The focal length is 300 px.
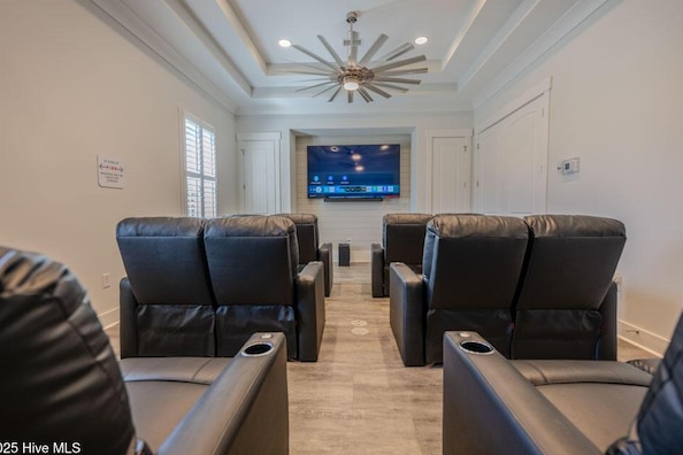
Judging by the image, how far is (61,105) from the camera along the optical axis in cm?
232

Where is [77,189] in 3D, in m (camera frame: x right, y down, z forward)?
(-2.17, -0.32, 2.45)

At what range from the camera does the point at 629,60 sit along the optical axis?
236 centimetres

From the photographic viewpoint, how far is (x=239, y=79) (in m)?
4.71

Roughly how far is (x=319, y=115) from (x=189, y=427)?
19.3ft

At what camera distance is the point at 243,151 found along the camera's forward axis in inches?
235

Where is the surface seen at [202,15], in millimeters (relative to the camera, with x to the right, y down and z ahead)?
(-1515, -2317, 3234)

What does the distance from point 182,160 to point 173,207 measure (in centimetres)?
69

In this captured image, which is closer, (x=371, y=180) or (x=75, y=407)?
(x=75, y=407)

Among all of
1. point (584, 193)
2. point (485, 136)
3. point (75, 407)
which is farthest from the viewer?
point (485, 136)

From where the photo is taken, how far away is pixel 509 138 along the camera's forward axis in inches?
172

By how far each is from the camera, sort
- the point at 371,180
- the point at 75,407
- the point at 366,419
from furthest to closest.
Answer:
1. the point at 371,180
2. the point at 366,419
3. the point at 75,407

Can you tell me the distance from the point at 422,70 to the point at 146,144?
3.27m

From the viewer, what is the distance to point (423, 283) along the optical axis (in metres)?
1.89

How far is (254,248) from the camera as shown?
67.9 inches

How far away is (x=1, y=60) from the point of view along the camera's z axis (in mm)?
1919

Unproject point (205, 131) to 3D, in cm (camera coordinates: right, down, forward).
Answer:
(-216, -152, 471)

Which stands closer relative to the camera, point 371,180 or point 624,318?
point 624,318

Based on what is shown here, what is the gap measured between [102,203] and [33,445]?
9.81 ft

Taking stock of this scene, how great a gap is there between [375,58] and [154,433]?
16.3 feet

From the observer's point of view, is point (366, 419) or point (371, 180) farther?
point (371, 180)

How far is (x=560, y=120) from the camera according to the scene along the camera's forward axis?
3.22 m

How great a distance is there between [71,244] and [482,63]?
16.8ft
